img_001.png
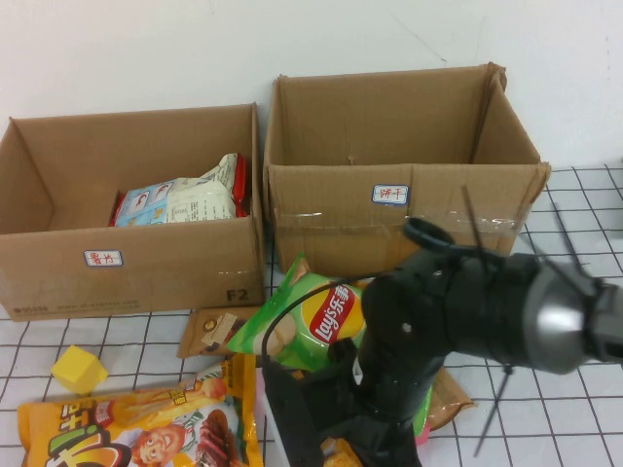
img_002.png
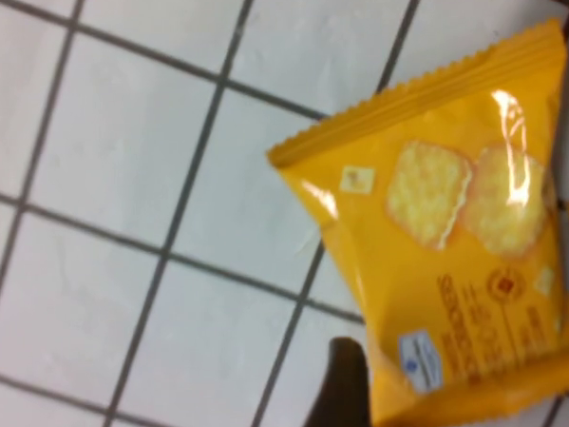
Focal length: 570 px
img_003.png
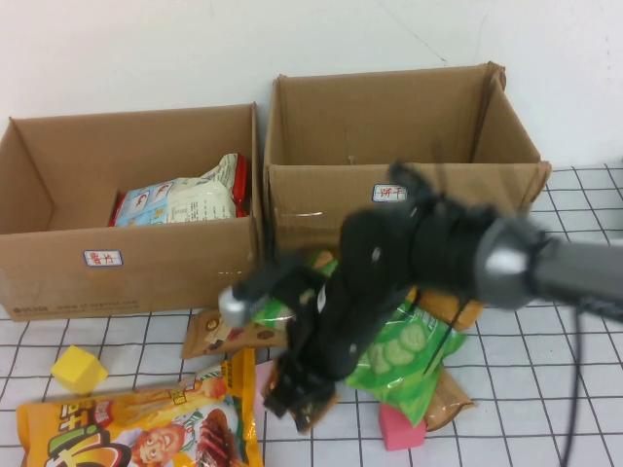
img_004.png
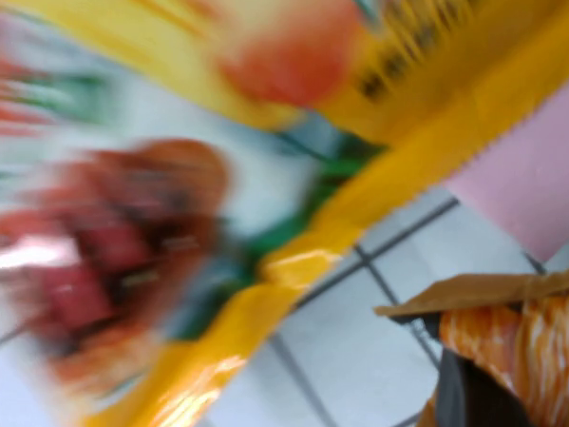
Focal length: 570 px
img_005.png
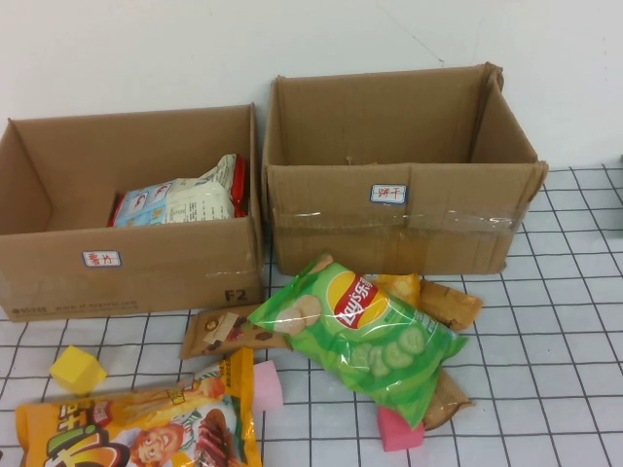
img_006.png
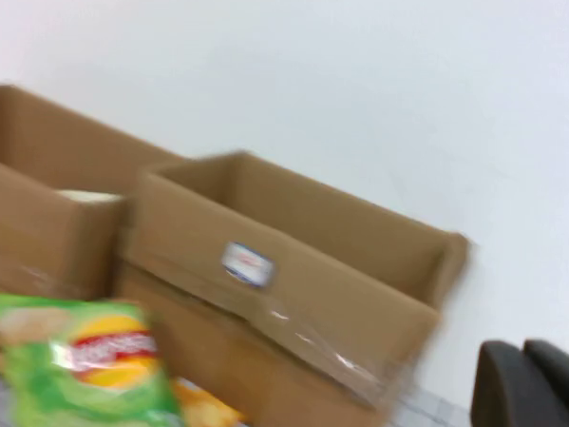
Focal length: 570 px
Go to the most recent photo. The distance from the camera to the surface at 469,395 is 62.2 centimetres.
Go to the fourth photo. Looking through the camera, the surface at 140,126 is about 11.6 centimetres away.
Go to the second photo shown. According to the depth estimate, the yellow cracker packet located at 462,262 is 14.7 centimetres from the camera.
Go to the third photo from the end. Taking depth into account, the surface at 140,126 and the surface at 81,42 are 1.8 centimetres apart.
